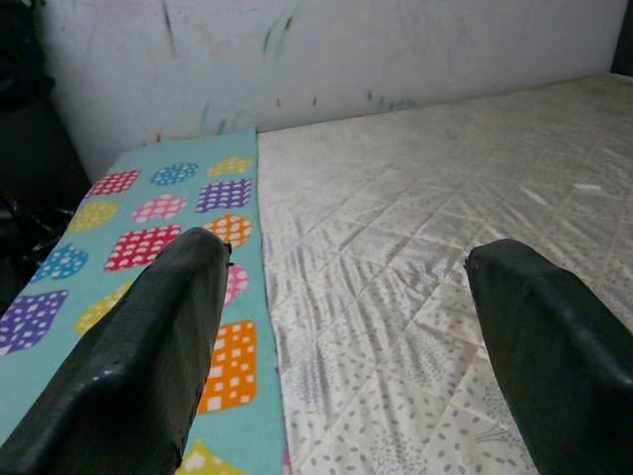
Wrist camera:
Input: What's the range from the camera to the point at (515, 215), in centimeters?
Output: 76.1
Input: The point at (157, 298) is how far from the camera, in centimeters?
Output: 6.8
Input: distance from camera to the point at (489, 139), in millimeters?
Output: 1069
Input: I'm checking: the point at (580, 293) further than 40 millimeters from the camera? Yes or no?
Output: Yes
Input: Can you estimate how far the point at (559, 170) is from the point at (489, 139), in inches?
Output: 8.9
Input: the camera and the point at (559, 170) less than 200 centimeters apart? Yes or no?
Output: Yes
